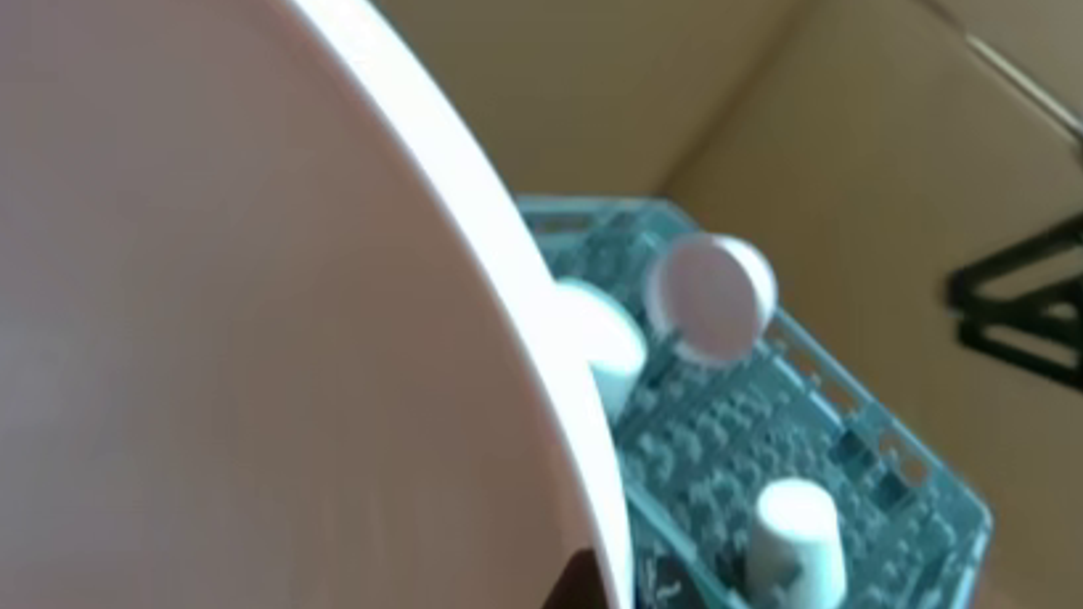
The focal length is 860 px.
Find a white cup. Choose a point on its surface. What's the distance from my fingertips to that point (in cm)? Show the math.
Where the fingertips would meet: pixel (619, 593), depth: about 9.5 cm
White cup: pixel (793, 567), depth: about 60.2 cm
Ahead = object depth - fingertip depth = 60.2 - 9.5 = 50.7 cm
Right of the fingertips: about 11.6 cm
Down from the fingertips: about 16.2 cm
Distance = sqrt(ahead^2 + right^2 + down^2) = sqrt(50.7^2 + 11.6^2 + 16.2^2) = 54.5 cm
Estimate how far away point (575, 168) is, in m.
1.008
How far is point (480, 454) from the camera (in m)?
0.098
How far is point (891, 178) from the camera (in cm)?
107.5
